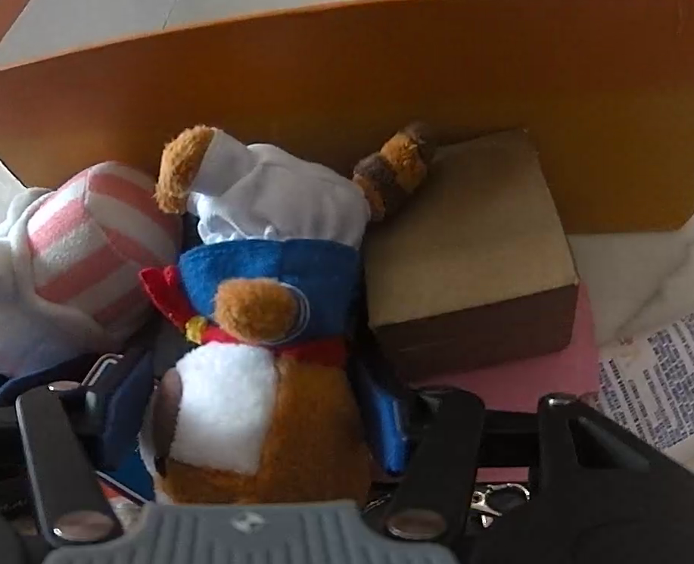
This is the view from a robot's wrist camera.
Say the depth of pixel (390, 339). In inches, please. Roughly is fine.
around 6 in
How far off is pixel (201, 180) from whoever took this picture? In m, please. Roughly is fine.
around 0.13 m
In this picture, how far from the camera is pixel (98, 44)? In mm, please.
around 151 mm
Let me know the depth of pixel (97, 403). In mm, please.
around 96 mm
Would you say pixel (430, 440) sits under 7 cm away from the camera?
no
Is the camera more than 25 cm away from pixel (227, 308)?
no
